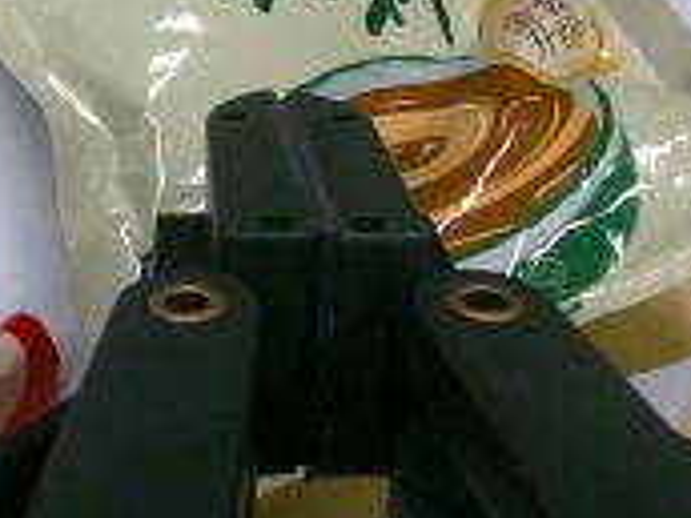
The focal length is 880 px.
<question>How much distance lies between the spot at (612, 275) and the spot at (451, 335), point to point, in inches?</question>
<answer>That's roughly 2.9 inches.</answer>
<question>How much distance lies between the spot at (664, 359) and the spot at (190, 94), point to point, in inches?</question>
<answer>That's roughly 3.4 inches.</answer>
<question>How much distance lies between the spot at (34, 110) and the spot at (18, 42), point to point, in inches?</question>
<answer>That's roughly 0.5 inches.</answer>
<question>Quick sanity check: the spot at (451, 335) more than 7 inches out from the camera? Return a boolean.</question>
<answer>False</answer>
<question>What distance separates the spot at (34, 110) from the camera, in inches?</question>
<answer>Approximately 5.7 inches.</answer>
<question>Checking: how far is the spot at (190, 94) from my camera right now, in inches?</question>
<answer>The spot at (190, 94) sits about 5.4 inches away.</answer>
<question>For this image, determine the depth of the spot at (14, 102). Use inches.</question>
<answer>Looks like 5.6 inches.</answer>
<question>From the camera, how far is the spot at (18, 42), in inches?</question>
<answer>The camera is 5.3 inches from the spot at (18, 42).</answer>
